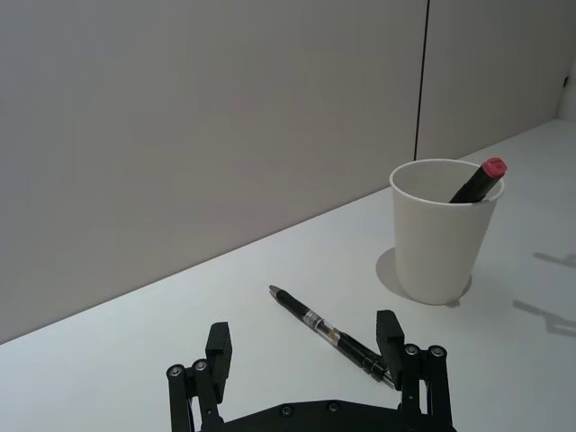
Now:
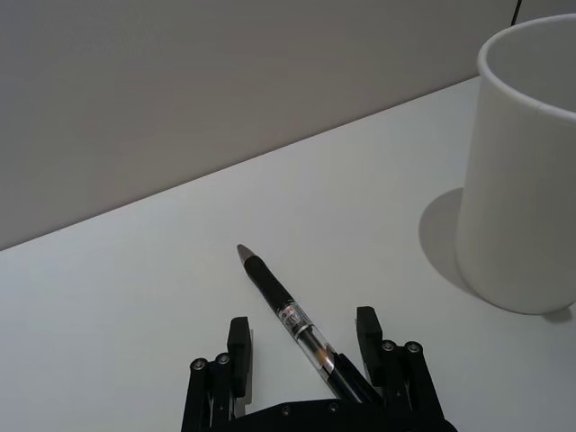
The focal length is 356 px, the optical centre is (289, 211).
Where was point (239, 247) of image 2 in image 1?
[271, 286]
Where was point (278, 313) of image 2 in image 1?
[302, 318]
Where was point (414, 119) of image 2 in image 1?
[363, 209]
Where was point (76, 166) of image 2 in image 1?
[158, 244]
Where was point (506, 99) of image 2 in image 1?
[399, 193]
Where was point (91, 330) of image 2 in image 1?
[184, 342]
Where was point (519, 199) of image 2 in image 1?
[415, 235]
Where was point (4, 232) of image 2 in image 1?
[104, 292]
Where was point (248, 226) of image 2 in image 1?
[271, 277]
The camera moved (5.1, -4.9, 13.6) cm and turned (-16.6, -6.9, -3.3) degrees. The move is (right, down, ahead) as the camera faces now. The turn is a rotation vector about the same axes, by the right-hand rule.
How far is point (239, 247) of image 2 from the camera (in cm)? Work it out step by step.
Same point in image 1: (271, 286)
Lens distortion: small
Without the rotation = (271, 286) rotated by (16.6, 6.9, 3.3) degrees = (313, 182)
Shift in x = 313 - 239 = 74 px
Pixels from centre = 313 - 289 = 24 px
Depth = (focal length * move right - pixels from centre * move ahead) / shift = (356 * 5.1 - 24 * 13.6) / 74 = (1815.6 - 326.4) / 74 = 1489.2 / 74 = 20.1 cm
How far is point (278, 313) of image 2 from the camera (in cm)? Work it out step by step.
Same point in image 1: (302, 318)
Lens distortion: small
Without the rotation = (302, 318) rotated by (16.6, 6.9, 3.3) degrees = (341, 214)
Shift in y = 214 - 313 = -99 px
Pixels from centre = 214 - 211 = 3 px
Depth = (focal length * move down - pixels from centre * move ahead) / shift = (356 * (-4.9) - 3 * 13.6) / (-99) = (-1744.4 - 40.8) / (-99) = -1785.2 / (-99) = 18.0 cm
